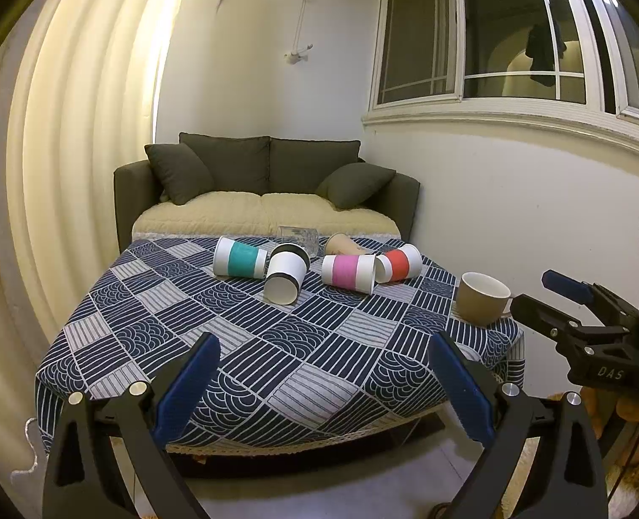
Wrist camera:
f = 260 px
How far from the camera would you say the dark sofa at (266, 182) is?
144.3 cm
The teal-banded cup at (239, 263) to the pink-banded cup at (349, 272), how far?
19.3 cm
How distant is the blue patterned cloth at (257, 351) from the black-banded cup at (285, 278)?
12.3 cm
20 cm — is the plain brown cup at (339, 242) closer than that to the camera? Yes or no?
No
Work out whether the red-banded cup at (399, 263) or the tan mug at (482, 297) is the more distant one.
The red-banded cup
How much larger is the depth of the pink-banded cup at (349, 272) than that of the black-banded cup at (285, 278)?
5.9 cm
Estimate the distance from the camera to the blue patterned cloth at (257, 351).
30.3 cm
Note to self: check how much farther pixel (457, 163) is from the camera than the teal-banded cup at (239, 263).
43.7 cm
